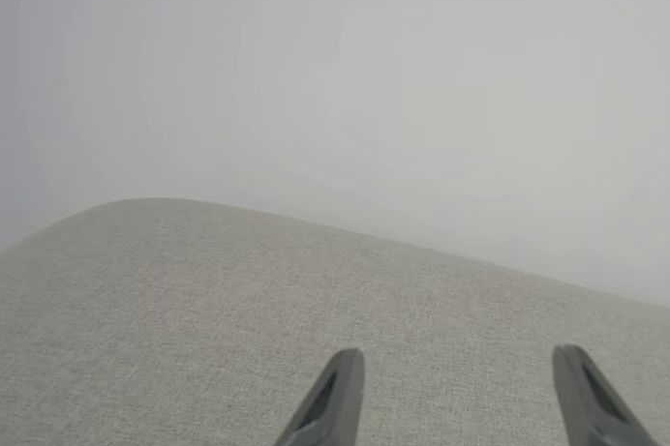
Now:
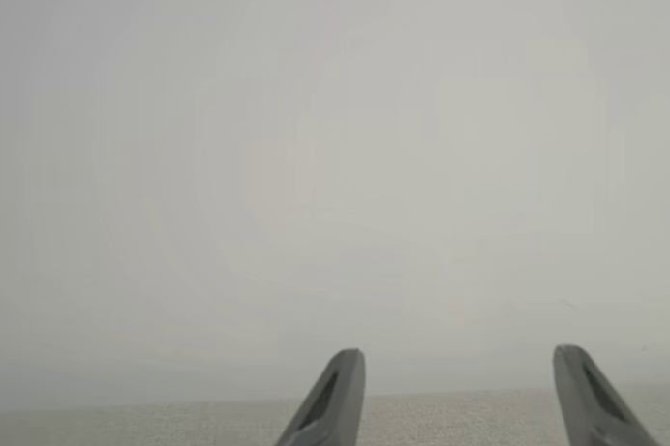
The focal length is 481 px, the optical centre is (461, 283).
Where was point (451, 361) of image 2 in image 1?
[623, 289]
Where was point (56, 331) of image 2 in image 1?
[389, 201]
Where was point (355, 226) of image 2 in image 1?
[582, 169]
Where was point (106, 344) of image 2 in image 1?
[412, 216]
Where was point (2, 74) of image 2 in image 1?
[409, 40]
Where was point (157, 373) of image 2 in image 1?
[433, 243]
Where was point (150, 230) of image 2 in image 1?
[457, 148]
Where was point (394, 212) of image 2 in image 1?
[612, 164]
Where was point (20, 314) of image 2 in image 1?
[374, 186]
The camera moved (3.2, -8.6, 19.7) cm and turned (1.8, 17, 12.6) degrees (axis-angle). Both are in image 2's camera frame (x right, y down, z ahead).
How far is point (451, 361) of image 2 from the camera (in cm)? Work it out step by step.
Same point in image 1: (623, 289)
Lens distortion: small
Without the rotation = (623, 289) rotated by (-1.8, -17, -12.6) degrees = (475, 285)
Disparity in y = 285 − 361 = -76 px
Pixels from centre = 285 − 283 = 2 px
Depth = (focal length × move down − pixels from centre × move ahead) / disparity = (481 × (-8.6) − 2 × 19.7) / (-76) = (-4136.6 − 39.4) / (-76) = -4176 / (-76) = 54.9 cm
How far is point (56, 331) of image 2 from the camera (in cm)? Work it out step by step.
Same point in image 1: (389, 201)
Lens distortion: too large to triangulate
Depth by eye ≈ 37.7 cm
